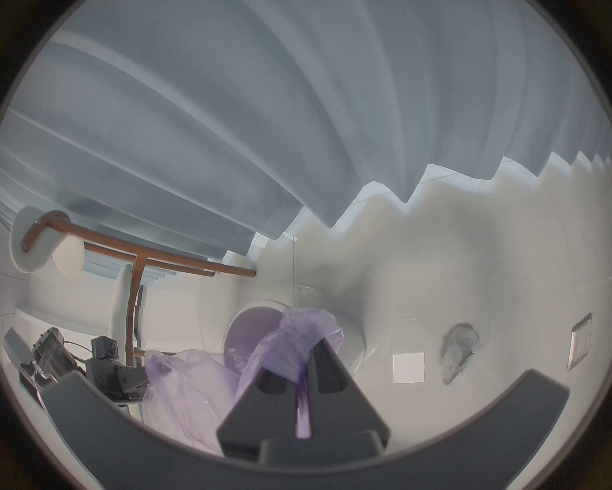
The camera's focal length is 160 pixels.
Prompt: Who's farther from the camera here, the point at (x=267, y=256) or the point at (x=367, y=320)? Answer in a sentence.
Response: The point at (x=267, y=256) is more distant.

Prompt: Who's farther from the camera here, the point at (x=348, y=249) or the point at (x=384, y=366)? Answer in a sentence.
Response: The point at (x=348, y=249) is more distant.

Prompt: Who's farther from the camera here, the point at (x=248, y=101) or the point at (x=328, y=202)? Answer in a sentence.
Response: The point at (x=328, y=202) is more distant.

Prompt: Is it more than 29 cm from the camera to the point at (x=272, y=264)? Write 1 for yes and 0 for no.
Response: 1

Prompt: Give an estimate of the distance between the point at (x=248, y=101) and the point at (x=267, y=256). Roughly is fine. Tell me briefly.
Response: Approximately 50 cm.

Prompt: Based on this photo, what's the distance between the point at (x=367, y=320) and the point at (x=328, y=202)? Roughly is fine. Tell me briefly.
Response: Around 29 cm.

